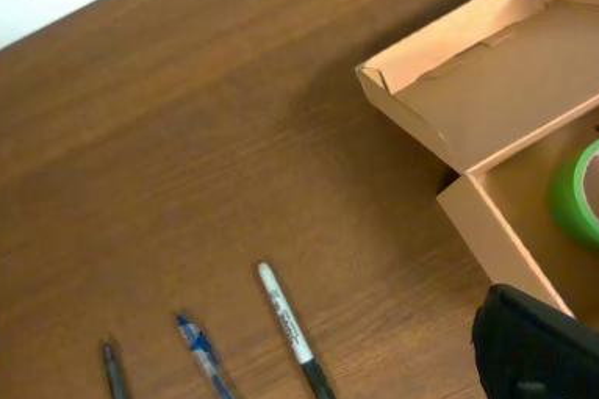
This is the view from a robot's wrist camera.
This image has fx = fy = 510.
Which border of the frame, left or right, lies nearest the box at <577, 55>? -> right
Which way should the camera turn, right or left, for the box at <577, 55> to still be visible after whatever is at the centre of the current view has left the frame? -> right
